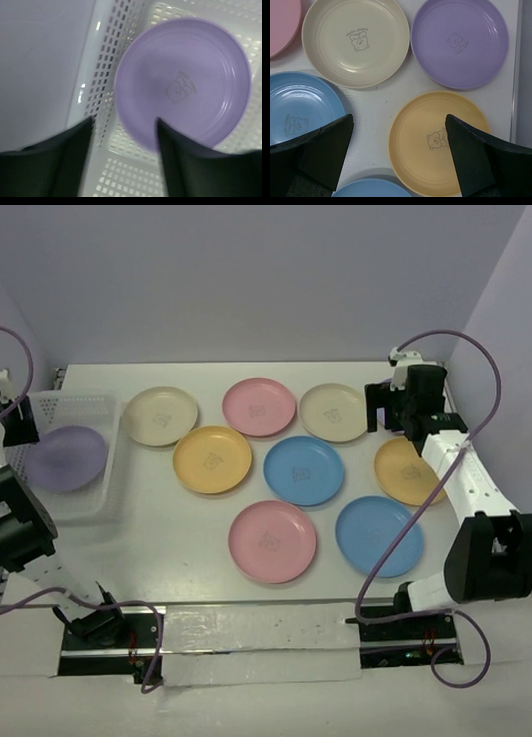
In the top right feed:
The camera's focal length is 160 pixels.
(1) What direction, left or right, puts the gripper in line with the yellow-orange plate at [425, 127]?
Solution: It's right for the yellow-orange plate at [425, 127].
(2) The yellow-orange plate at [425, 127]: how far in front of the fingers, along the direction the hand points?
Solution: I'd say 3.1 inches.
